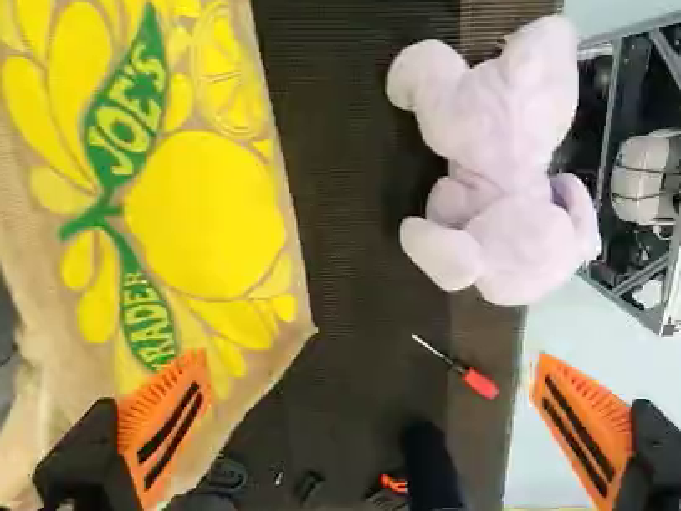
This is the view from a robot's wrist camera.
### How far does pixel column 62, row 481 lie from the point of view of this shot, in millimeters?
Approximately 106 mm

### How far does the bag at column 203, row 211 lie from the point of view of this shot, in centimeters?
Approximately 40.1 cm

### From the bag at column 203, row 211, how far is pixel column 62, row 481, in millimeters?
Approximately 318 mm

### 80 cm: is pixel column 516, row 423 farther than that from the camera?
Yes

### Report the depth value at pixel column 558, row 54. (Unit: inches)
Approximately 15.2 in

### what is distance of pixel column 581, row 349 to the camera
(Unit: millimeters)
Approximately 1308 mm

